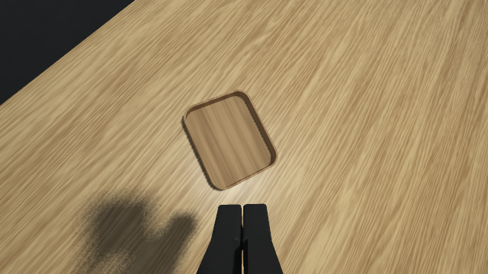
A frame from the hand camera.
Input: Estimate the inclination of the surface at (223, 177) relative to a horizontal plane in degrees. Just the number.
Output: 0
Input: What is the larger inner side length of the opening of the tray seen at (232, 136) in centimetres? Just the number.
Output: 9
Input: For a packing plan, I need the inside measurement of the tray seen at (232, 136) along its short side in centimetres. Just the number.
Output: 7
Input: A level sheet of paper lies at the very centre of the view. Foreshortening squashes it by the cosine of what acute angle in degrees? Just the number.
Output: 19
